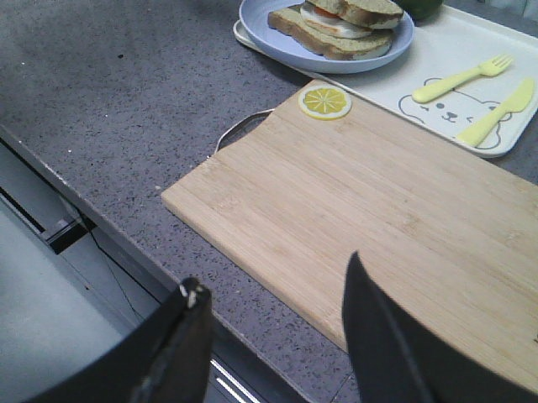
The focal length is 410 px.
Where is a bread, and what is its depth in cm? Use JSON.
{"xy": [287, 20], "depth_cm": 53.4}
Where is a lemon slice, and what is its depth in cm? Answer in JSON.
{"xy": [325, 102], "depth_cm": 45.2}
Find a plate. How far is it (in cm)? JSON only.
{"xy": [267, 38], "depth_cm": 54.5}
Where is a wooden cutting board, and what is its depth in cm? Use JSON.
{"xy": [307, 192], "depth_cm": 37.6}
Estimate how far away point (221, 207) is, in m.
0.363
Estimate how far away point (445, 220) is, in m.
0.359
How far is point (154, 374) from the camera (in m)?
0.069
